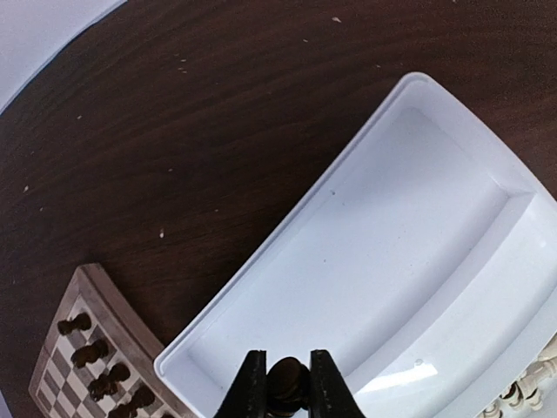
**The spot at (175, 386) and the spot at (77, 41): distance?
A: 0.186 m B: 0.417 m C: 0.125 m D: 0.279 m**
B

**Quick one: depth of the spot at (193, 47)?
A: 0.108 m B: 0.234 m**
B

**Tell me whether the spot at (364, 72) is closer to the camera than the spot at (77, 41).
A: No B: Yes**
B

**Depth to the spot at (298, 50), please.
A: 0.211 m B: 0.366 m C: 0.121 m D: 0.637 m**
A

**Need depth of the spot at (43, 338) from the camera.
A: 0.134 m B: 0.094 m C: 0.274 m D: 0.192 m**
C

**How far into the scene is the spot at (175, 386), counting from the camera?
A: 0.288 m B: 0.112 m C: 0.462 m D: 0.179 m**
D

